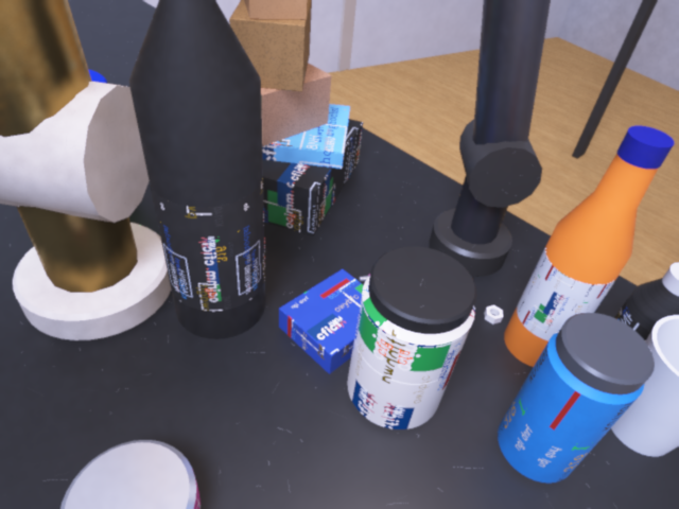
Going straight from the box @ (275, 47) to the jar @ (574, 396) covers 41 cm.
From where the picture was taken, the jar @ (574, 396) is about 32 cm away.
Of the bottle @ (587, 246) and point (21, 300), the one in front from the camera's view is the bottle @ (587, 246).
The depth at the box @ (275, 47) is 50 cm.
From the camera's viewpoint, the closer of point (349, 164) and point (346, 97) is point (349, 164).
The actual distance between point (314, 94) and the bottle @ (587, 246) is close to 34 cm.
